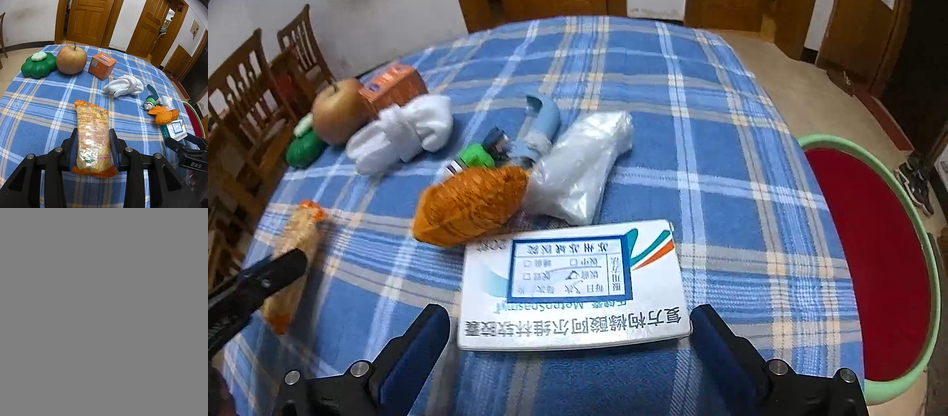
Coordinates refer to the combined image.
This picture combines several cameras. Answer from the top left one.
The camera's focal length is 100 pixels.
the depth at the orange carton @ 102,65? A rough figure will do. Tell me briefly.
Depth: 197 mm.
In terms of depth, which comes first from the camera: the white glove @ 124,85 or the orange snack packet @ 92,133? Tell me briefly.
Going with the orange snack packet.
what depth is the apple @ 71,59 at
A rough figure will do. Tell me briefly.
167 mm, roughly.
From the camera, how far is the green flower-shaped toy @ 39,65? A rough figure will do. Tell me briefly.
The depth is 163 mm.
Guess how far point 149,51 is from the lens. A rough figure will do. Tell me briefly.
It's 2149 mm away.
